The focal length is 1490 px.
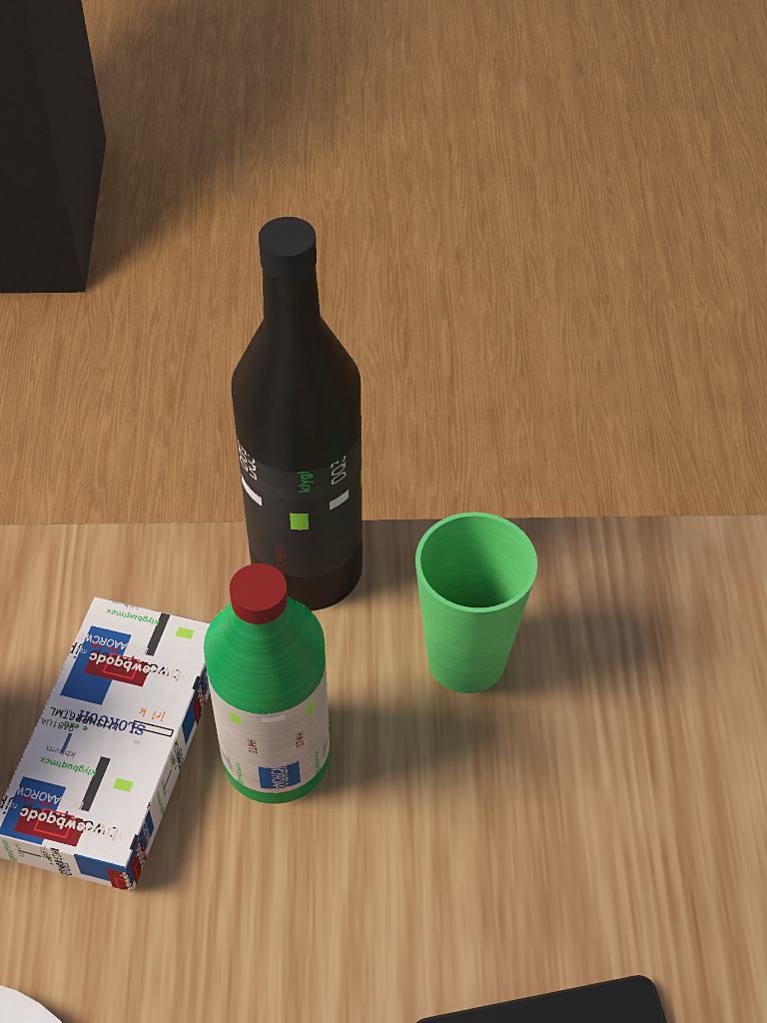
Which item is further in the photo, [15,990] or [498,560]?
[498,560]

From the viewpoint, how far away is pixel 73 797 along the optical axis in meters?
0.875

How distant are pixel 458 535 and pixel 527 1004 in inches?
10.86

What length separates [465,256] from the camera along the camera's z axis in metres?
2.148

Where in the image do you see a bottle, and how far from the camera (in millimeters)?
[300,430], 848 millimeters

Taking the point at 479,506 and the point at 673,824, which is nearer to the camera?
the point at 673,824

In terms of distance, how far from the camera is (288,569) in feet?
3.150

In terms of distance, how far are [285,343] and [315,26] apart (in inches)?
70.82

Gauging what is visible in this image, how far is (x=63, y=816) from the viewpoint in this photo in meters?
0.868

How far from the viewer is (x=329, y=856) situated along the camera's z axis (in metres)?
0.893

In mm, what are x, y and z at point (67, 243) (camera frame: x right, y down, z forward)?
(-428, -363, 2019)

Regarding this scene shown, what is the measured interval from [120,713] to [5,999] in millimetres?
176

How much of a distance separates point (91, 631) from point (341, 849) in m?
0.210

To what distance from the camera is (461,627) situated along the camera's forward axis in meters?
0.883

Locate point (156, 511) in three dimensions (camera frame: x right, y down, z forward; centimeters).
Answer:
(-28.5, -0.1, 187.0)

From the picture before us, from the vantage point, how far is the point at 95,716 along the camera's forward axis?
908mm

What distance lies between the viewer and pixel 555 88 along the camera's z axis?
2.379 meters
